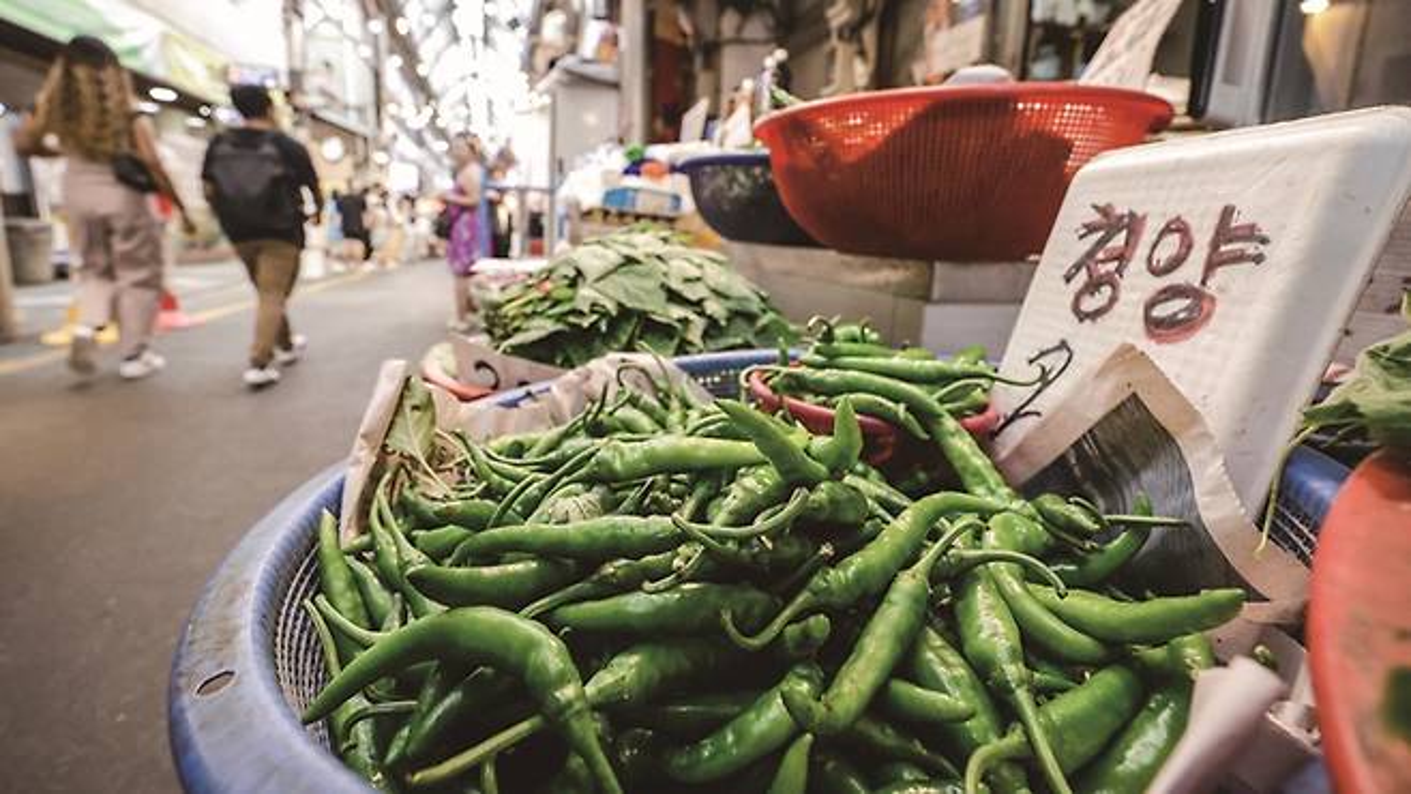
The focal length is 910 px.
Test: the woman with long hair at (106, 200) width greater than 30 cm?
Yes.
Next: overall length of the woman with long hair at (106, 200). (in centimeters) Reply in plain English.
I make the woman with long hair at (106, 200) about 151 cm.
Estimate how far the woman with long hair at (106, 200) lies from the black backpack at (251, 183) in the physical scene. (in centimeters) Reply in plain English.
That's roughly 71 cm.
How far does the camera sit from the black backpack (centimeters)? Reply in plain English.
The camera is 390 cm from the black backpack.
